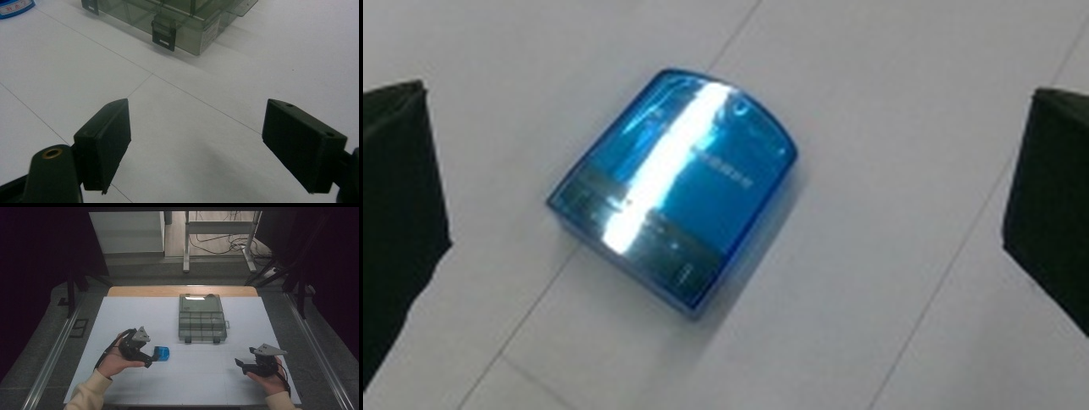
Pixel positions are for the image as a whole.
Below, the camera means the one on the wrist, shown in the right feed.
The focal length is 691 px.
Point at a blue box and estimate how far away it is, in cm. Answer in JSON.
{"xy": [675, 186], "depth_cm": 18.8}
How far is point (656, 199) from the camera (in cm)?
18.7
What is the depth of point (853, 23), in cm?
22.4
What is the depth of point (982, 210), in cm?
20.2
